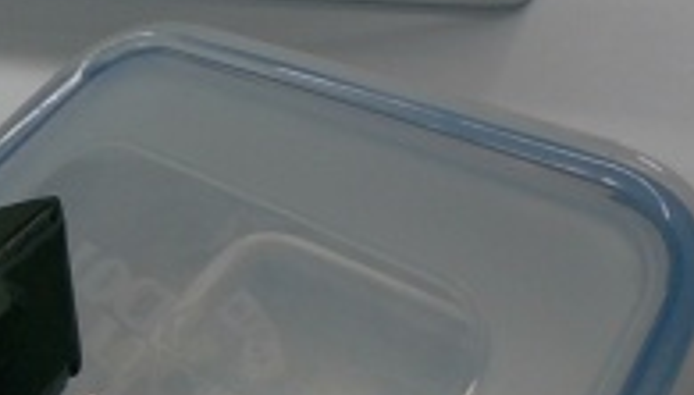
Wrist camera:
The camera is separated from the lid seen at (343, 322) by 7.0 inches.
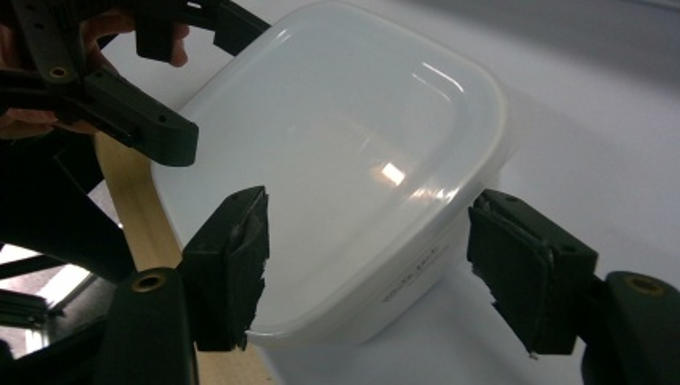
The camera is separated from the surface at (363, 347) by 5.8 inches.
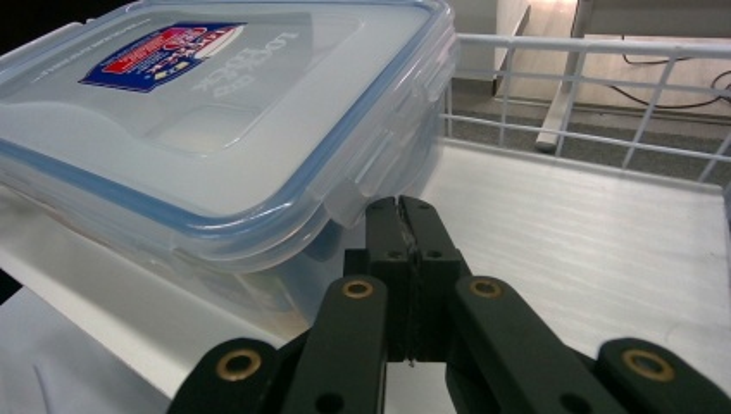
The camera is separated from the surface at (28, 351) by 15.4 inches.
